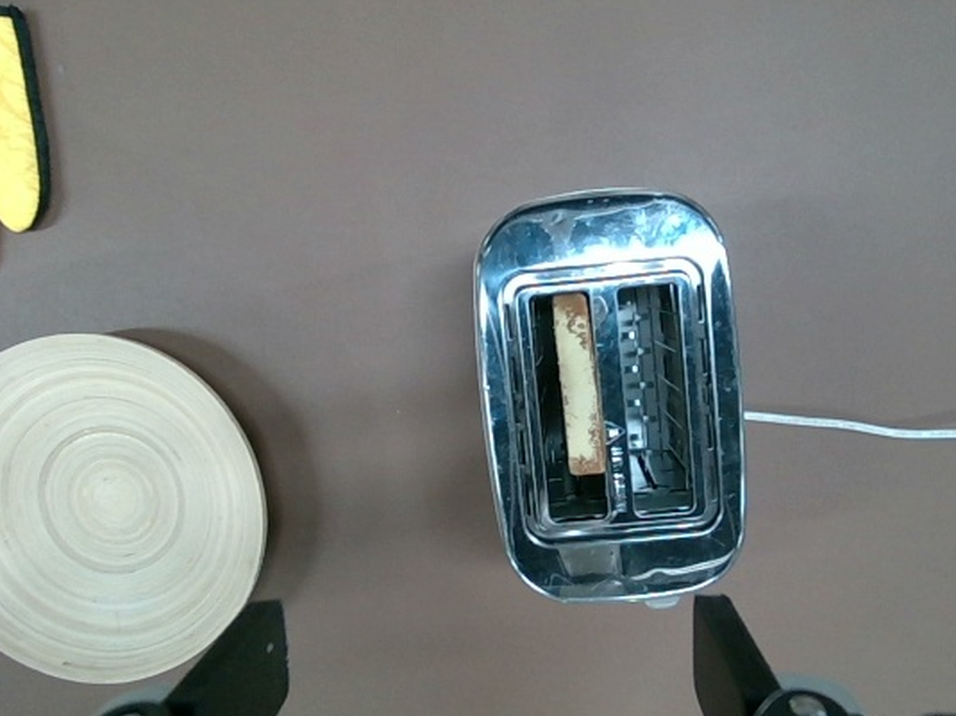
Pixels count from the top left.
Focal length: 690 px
With the camera turning rightward, would whatever is at the centre of the current view leave the shot later or earlier than the toaster? Answer: earlier
To push the toaster aside, should the gripper travel along the right or left part of the frame? Answer: right
